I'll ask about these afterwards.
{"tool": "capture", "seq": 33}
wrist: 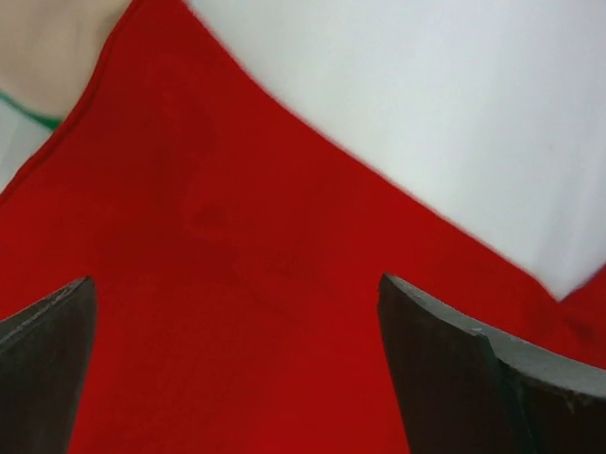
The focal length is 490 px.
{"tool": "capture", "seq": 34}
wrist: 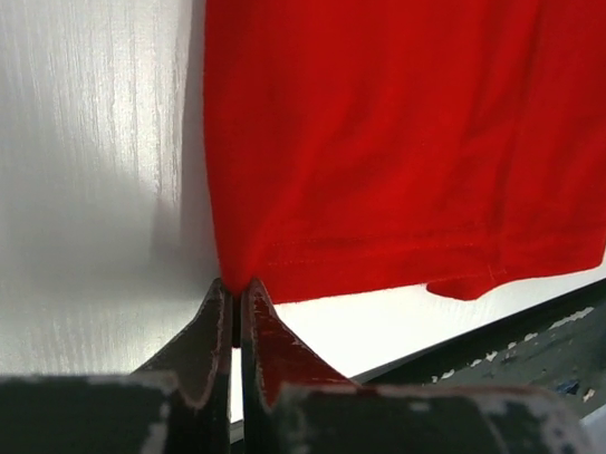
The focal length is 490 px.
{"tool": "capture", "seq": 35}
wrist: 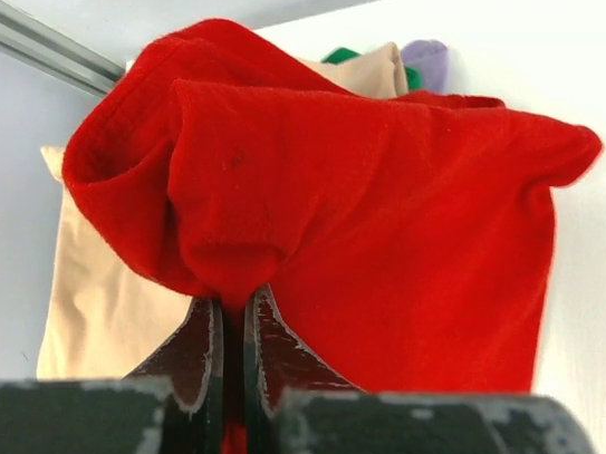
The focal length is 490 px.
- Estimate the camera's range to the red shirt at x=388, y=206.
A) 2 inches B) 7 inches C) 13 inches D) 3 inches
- B)
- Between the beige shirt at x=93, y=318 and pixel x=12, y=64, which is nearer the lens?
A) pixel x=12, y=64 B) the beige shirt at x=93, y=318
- B)
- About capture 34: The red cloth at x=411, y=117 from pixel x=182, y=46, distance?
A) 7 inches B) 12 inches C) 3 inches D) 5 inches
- C)
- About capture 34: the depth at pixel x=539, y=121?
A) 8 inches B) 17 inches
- A)
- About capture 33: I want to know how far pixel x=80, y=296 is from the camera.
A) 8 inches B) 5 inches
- B)
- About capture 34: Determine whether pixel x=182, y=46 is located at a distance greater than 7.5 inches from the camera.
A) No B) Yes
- A)
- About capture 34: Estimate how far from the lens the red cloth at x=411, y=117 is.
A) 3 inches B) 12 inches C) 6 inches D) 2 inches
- C)
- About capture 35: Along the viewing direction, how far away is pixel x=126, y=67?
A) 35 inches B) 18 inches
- B)
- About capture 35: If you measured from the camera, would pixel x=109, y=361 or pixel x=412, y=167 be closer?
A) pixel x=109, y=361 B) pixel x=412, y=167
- B)
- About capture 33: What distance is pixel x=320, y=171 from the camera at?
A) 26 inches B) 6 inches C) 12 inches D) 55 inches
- C)
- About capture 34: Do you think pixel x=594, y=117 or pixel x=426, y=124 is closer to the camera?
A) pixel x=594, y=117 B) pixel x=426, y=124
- B)
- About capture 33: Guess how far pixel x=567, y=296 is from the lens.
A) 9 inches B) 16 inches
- B)
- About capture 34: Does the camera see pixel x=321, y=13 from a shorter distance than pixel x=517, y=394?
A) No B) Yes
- A)
